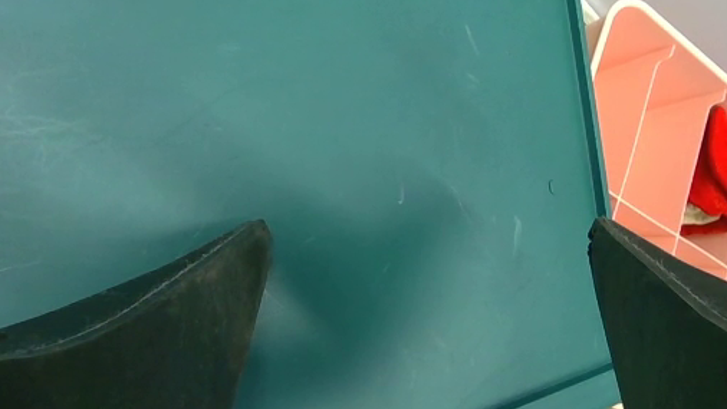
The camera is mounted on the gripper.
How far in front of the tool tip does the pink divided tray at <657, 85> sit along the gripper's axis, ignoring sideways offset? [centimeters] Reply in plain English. The approach depth from the fingertips to the pink divided tray at <657, 85> is about 22.1 centimeters.
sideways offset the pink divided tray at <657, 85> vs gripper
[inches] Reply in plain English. The off-center distance of the pink divided tray at <657, 85> from the gripper centerline is 6.2 inches right.
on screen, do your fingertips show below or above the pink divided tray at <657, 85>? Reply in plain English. The fingertips appear below the pink divided tray at <657, 85> in the 2D image.
